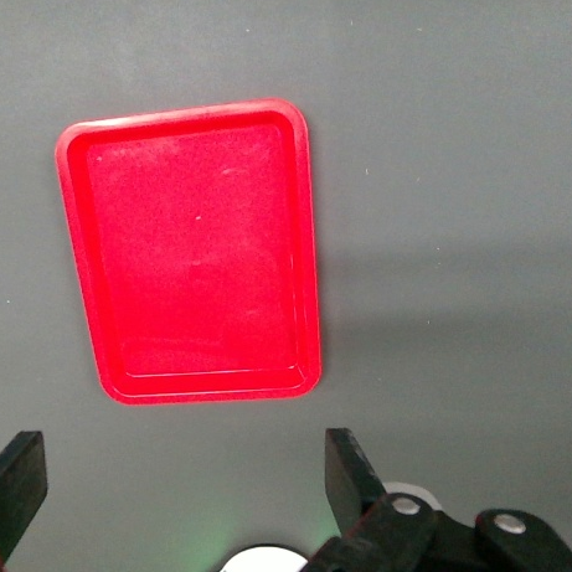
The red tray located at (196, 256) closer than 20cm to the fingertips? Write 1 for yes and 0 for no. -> 0
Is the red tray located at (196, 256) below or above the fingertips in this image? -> above
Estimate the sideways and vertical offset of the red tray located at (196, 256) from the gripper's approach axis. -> left 1.4cm / up 5.5cm
